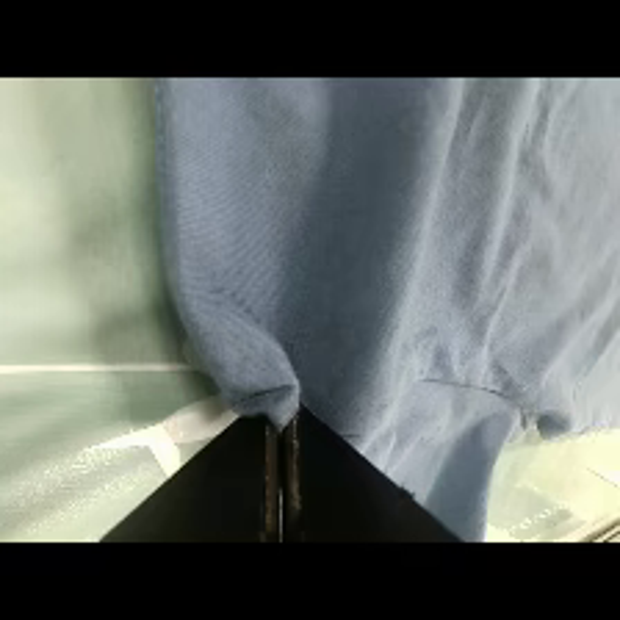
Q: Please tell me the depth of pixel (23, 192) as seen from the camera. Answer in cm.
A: That's 11.2 cm.
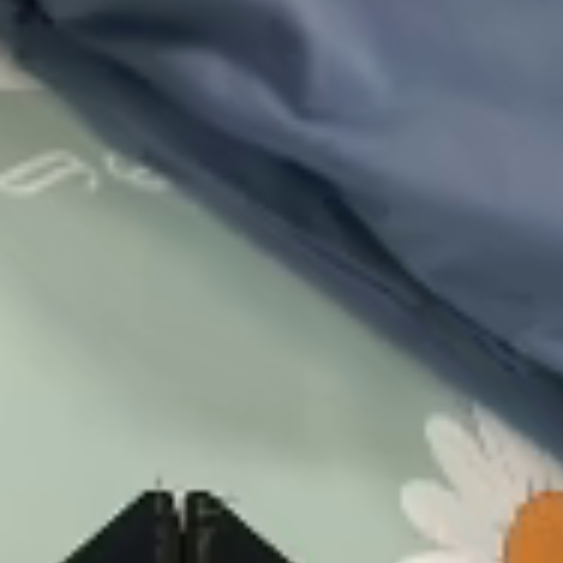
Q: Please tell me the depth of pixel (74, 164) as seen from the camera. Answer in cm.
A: That's 33.1 cm.
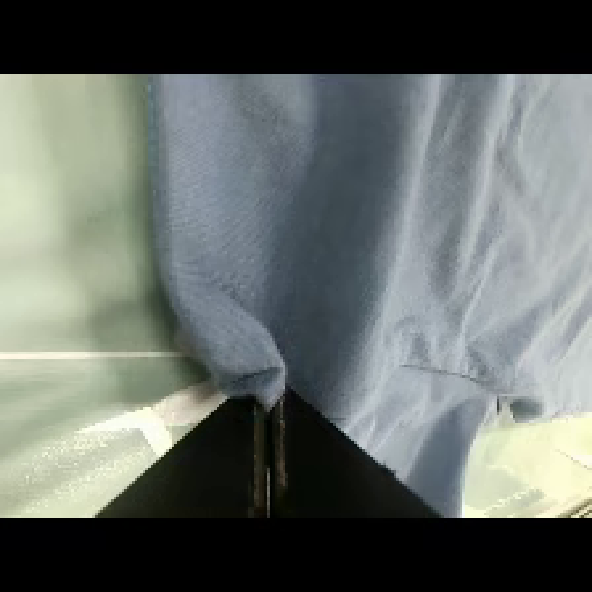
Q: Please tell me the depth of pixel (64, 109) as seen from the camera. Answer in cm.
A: That's 11.3 cm.
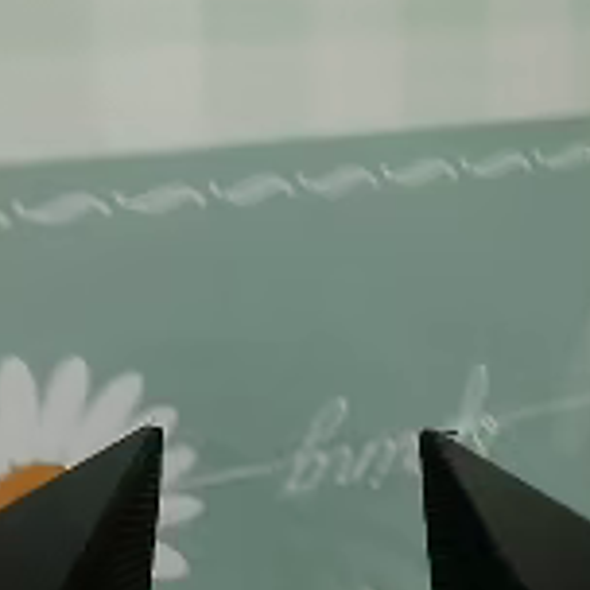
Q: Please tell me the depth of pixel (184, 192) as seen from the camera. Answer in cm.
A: That's 34.7 cm.
